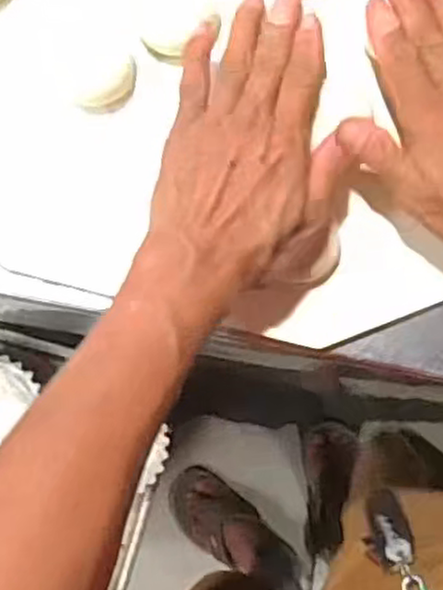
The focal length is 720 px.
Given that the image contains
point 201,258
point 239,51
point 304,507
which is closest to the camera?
point 201,258

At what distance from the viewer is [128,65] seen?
45.6 centimetres

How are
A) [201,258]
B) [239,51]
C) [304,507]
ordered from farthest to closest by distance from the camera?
1. [304,507]
2. [239,51]
3. [201,258]

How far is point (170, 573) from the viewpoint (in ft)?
3.861

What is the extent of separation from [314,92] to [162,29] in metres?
0.105

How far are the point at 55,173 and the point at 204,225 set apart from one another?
12.4 centimetres

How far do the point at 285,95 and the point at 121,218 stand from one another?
123 millimetres

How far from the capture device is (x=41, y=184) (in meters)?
0.457

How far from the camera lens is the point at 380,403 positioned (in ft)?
4.036

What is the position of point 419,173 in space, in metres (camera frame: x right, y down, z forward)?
(0.109, -0.066, 0.395)

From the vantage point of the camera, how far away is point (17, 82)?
46.0 cm

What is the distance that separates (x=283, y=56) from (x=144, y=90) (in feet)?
0.293

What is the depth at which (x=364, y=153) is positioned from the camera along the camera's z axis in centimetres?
40.8

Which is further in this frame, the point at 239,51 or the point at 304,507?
the point at 304,507

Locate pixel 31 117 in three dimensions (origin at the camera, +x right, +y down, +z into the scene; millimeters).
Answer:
(-112, -105, 459)

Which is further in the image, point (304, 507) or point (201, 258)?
point (304, 507)

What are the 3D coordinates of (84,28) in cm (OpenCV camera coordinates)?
(-8.0, -15.7, 45.7)

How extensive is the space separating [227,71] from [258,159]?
60 millimetres

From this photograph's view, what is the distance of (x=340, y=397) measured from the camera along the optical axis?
1.235 meters

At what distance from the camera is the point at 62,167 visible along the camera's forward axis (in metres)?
0.456

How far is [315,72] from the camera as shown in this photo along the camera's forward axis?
0.416 m

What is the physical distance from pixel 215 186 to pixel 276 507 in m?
0.928
